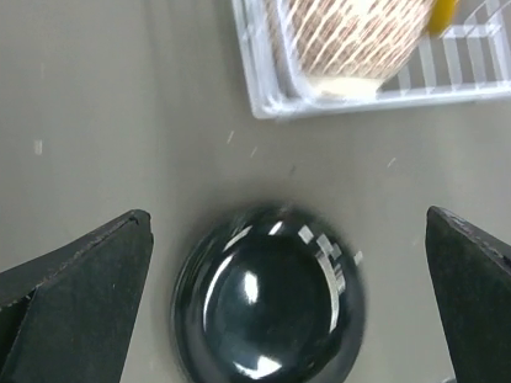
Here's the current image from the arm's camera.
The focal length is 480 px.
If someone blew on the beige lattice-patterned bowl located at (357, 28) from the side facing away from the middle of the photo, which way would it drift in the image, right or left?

left

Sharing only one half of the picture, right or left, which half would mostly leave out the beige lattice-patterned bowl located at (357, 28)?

left

